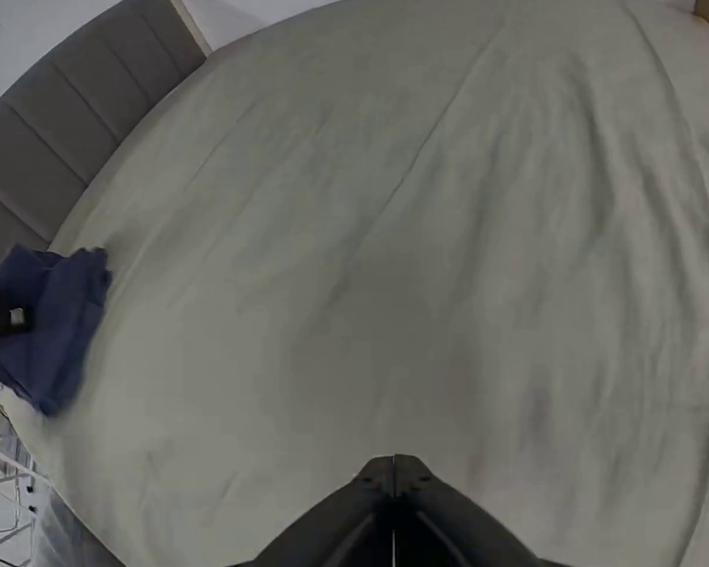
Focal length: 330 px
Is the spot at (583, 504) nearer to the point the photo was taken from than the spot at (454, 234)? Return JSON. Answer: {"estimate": true}
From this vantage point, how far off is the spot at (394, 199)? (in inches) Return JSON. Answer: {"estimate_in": 8.6}
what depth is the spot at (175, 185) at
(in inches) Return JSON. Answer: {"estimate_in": 14.3}
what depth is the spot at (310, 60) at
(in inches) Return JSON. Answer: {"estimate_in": 17.5}
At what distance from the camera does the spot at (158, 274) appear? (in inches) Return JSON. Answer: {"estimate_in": 10.9}
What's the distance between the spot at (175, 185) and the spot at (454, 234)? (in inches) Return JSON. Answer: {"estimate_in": 13.3}
